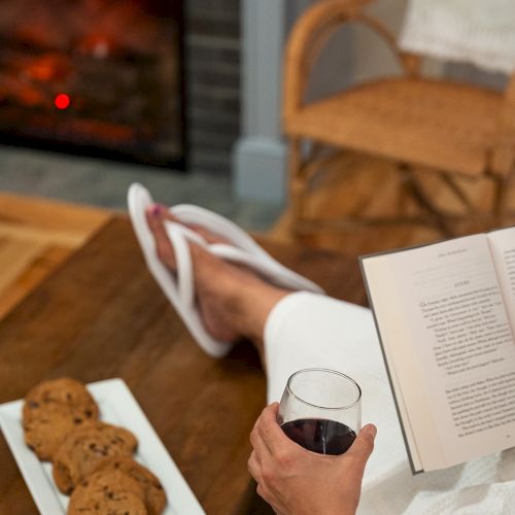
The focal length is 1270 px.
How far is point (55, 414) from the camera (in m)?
1.60
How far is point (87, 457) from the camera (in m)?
1.53
